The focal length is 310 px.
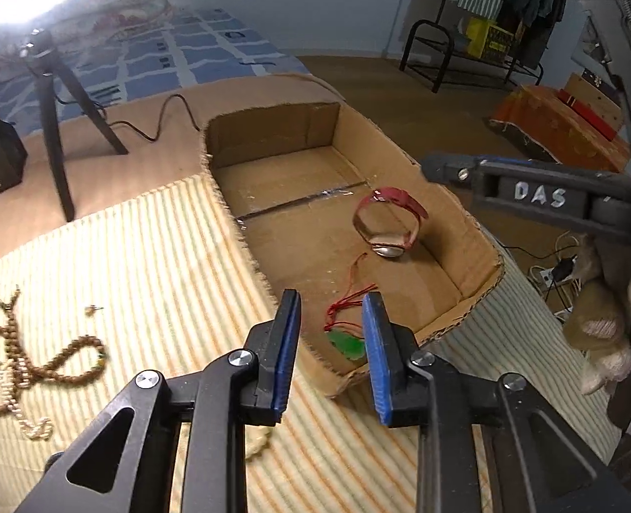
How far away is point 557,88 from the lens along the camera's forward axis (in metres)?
1.930

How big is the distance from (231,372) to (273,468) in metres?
0.144

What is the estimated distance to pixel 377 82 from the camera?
56.51 inches

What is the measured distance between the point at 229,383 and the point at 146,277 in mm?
201

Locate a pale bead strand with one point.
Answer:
[8,385]

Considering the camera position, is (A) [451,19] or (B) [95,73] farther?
(A) [451,19]

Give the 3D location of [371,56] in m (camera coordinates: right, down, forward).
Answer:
(0.364, -1.321, 1.718)

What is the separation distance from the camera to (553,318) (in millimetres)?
271

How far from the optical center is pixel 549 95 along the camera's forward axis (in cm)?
112.2

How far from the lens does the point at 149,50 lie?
601mm

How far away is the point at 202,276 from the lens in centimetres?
24.2

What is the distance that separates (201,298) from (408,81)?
5.862 ft

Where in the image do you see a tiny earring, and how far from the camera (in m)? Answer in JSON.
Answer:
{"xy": [94, 307], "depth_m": 0.204}

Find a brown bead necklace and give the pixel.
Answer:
[13,343]

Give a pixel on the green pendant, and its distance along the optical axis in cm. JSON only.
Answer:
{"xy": [346, 344], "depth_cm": 21.6}

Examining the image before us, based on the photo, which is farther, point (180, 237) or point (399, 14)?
point (399, 14)

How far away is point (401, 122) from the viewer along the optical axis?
118.2cm

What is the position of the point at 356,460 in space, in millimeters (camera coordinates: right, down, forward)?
(25, 140, 175)

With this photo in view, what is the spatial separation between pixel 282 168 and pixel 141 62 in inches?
22.75

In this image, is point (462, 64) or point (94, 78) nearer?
point (94, 78)

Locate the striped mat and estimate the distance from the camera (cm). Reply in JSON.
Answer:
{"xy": [129, 256], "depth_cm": 23.9}

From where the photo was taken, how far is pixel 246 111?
28.2cm
